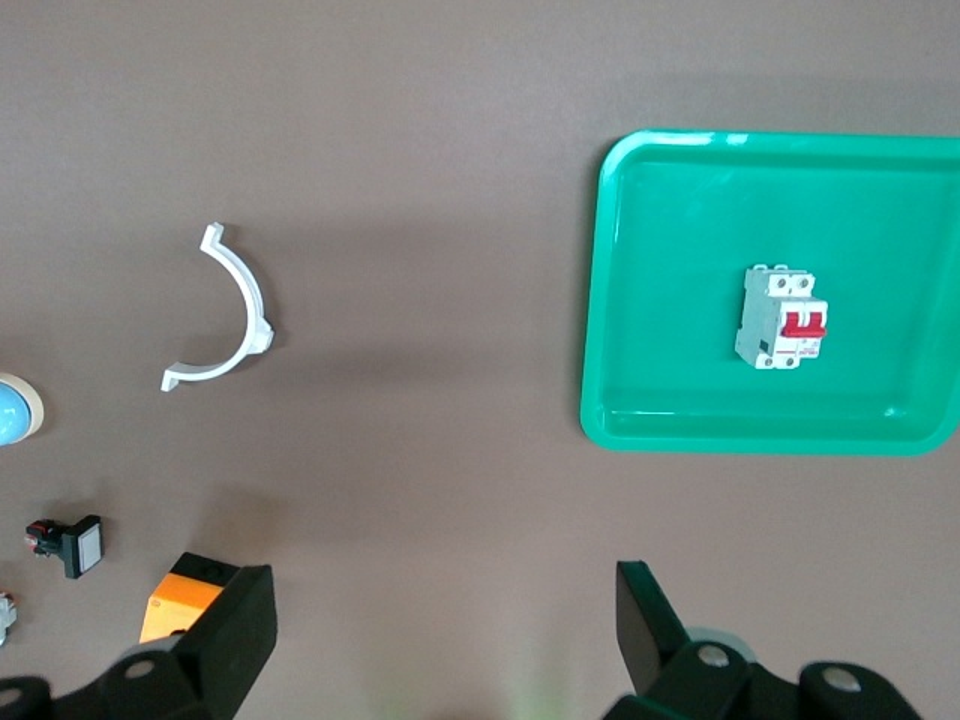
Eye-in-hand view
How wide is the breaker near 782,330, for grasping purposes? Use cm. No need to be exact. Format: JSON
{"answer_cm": 6}
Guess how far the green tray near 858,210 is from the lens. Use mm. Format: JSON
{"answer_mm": 471}
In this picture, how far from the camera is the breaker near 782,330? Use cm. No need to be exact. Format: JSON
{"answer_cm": 43}
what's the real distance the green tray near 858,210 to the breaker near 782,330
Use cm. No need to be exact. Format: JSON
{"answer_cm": 14}
